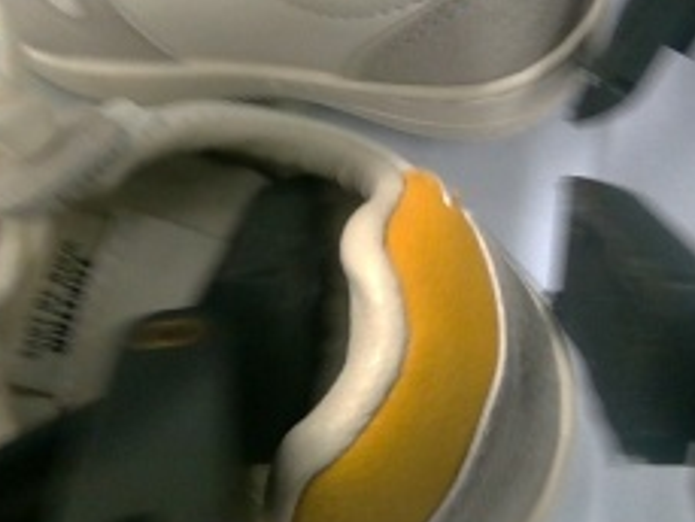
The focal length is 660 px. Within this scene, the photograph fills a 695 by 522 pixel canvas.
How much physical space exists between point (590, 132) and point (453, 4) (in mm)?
65

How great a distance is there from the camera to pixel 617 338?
82mm

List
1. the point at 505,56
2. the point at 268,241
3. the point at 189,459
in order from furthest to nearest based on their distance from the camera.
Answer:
the point at 505,56 → the point at 268,241 → the point at 189,459

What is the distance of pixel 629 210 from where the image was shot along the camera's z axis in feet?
0.299

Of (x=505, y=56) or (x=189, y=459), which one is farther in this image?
(x=505, y=56)

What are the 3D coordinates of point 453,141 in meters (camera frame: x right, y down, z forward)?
(0.028, -0.031, 0.167)

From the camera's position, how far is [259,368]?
79 mm

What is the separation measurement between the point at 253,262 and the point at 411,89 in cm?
6.4

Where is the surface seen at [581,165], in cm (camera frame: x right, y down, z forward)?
(5.9, -2.4, 16.1)

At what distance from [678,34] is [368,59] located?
0.195 ft

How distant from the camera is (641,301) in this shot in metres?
0.075

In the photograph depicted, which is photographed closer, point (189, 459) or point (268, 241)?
point (189, 459)

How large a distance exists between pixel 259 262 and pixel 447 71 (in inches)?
2.57

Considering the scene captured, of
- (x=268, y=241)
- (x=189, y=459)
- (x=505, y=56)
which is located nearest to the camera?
(x=189, y=459)

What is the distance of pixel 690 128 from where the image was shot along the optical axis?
160 mm

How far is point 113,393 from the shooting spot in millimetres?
68

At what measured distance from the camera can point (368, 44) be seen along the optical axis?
0.412 ft

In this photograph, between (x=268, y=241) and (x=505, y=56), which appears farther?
(x=505, y=56)

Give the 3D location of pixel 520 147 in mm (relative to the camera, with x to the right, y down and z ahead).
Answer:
(44, -29, 164)

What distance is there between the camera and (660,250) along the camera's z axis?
81 millimetres

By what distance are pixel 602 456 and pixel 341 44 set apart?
102mm

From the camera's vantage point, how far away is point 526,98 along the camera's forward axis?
13.2cm

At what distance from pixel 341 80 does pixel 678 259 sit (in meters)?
0.077
